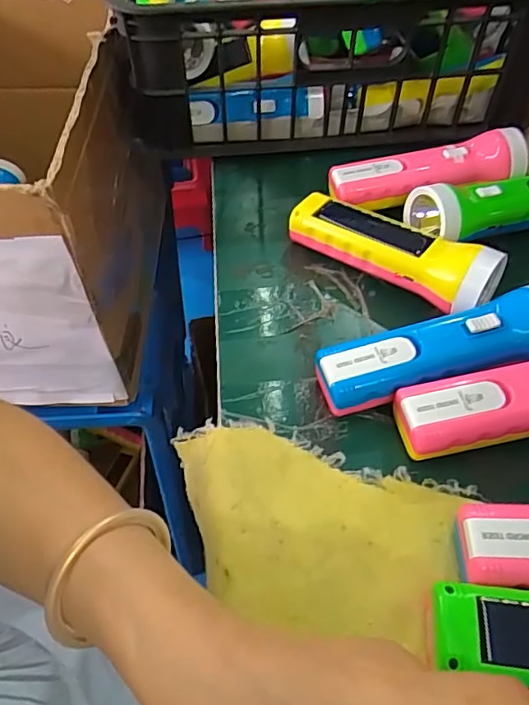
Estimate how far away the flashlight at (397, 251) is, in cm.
41.2
